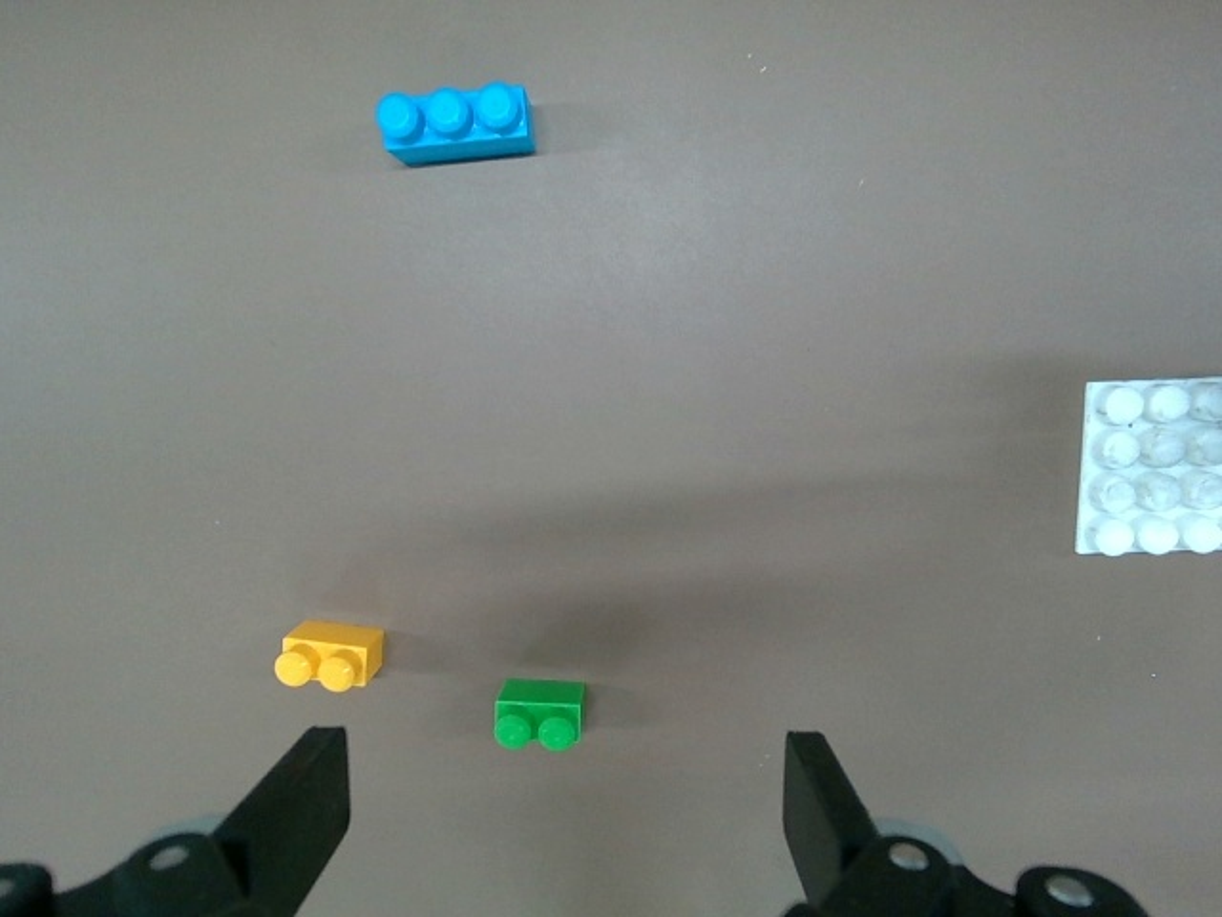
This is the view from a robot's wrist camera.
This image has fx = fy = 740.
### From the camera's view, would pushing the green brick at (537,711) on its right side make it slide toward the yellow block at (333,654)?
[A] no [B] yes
B

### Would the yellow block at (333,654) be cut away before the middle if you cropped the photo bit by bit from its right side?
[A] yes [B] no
B

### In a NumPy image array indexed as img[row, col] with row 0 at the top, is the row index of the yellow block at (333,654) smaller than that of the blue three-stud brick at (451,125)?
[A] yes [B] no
B

